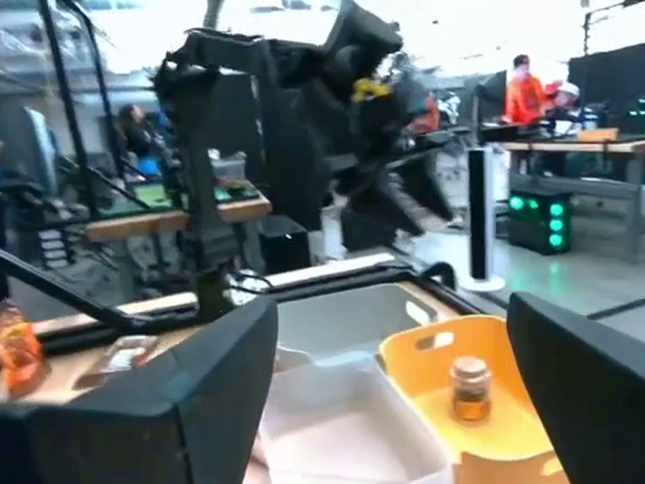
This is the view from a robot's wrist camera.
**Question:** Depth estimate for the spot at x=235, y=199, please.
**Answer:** 6.8 ft

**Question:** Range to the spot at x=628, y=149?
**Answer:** 9.3 ft

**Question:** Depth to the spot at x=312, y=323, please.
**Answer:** 1.9 ft

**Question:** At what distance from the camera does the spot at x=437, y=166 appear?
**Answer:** 1.5 ft

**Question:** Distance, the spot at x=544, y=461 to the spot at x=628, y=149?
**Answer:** 10.8 ft

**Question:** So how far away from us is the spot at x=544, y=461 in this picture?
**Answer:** 0.9 ft

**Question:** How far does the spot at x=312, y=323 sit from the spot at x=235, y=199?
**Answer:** 5.2 ft

